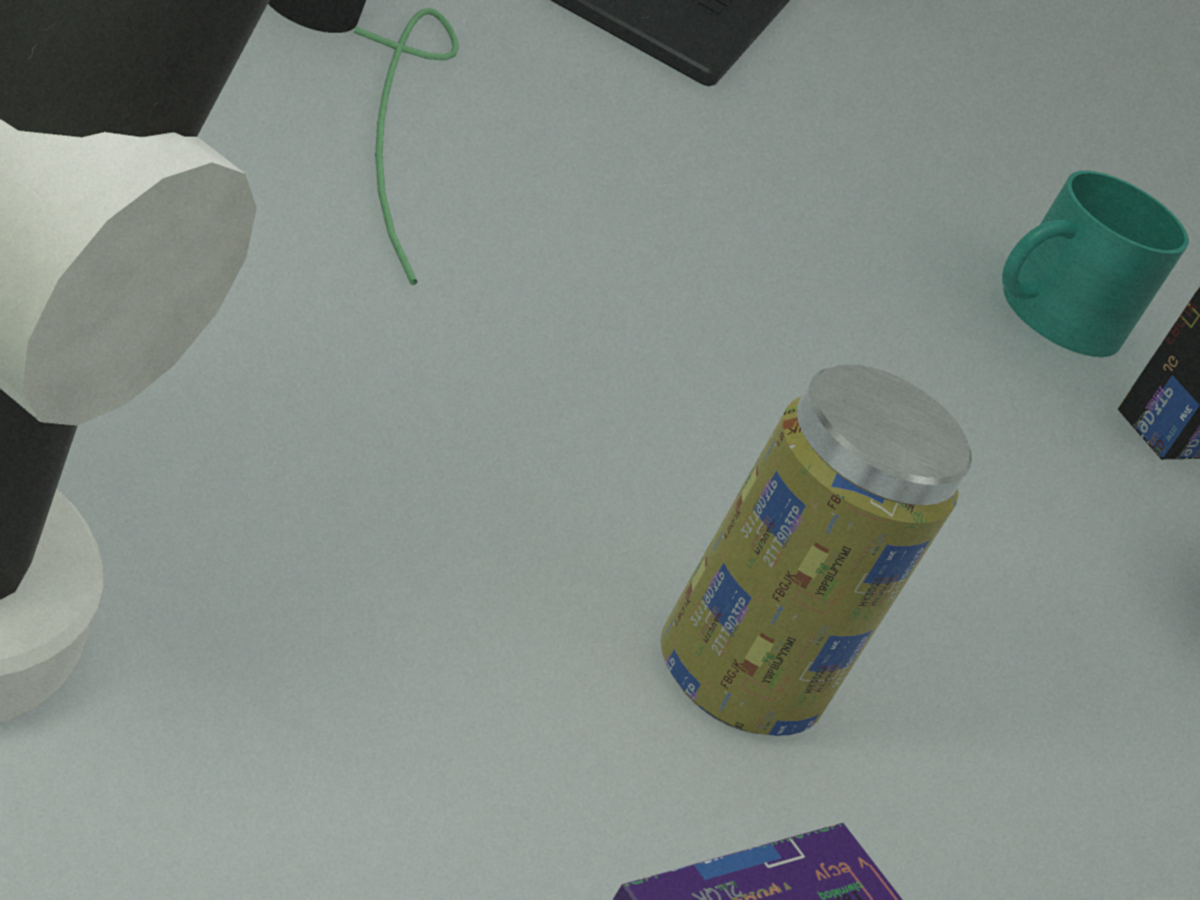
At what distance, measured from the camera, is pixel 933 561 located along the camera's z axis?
1.143 m

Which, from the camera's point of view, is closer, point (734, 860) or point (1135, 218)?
point (734, 860)

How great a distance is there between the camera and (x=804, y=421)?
3.001 feet

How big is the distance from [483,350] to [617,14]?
0.418 metres

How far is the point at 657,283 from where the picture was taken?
49.14 inches

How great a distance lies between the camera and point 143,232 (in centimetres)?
70.1

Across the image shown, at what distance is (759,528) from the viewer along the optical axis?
0.932 meters

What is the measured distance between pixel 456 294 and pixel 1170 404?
437 millimetres

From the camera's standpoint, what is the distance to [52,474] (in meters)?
0.790

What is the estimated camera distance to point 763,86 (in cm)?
150.2

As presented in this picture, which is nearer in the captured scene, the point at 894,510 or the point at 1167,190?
the point at 894,510

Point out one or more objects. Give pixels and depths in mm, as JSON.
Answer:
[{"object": "jar", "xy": [815, 549], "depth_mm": 917}]

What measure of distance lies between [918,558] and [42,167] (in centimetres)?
41.1

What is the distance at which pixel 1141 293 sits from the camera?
136.2 cm

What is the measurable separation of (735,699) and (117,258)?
14.81 inches

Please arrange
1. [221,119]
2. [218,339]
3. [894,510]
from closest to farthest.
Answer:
1. [894,510]
2. [218,339]
3. [221,119]

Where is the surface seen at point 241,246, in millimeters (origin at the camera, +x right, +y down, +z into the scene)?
(-121, -69, 760)

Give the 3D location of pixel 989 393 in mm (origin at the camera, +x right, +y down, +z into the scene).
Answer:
(224, -33, 1300)
